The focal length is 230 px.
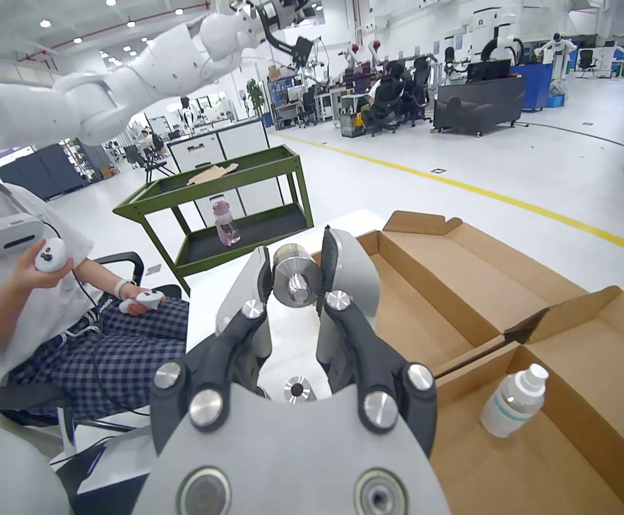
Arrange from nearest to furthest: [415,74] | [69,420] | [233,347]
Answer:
1. [233,347]
2. [69,420]
3. [415,74]

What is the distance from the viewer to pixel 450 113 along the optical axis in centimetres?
294.9

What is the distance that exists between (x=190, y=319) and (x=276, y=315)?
0.22 m

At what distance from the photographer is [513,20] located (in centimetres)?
206.8

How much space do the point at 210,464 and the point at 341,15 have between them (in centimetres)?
772.6

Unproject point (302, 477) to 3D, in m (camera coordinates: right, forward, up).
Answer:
(0.000, 0.046, -0.048)

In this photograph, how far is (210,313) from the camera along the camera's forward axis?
556mm

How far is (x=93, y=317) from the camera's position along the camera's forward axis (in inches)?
24.78

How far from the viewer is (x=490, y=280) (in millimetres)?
412

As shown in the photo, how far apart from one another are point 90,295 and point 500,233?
2.00 m

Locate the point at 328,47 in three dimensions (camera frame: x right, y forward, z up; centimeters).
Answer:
(67.4, 550.6, 489.0)

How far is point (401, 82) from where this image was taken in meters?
3.44

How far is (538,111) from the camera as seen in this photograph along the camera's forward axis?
10.020 ft

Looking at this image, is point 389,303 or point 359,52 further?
point 359,52

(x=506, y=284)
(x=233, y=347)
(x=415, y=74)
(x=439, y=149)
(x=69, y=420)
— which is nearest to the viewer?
(x=233, y=347)

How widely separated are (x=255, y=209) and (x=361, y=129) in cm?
318.4

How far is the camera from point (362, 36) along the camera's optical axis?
537.1 cm

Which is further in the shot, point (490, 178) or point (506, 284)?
point (490, 178)

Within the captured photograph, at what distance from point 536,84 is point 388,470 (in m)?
4.58

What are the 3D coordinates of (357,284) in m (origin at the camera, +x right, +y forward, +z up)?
(0.024, 0.104, -0.017)

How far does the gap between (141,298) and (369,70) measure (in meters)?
5.44

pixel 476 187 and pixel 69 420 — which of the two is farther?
pixel 476 187

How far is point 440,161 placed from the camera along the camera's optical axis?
8.042 feet
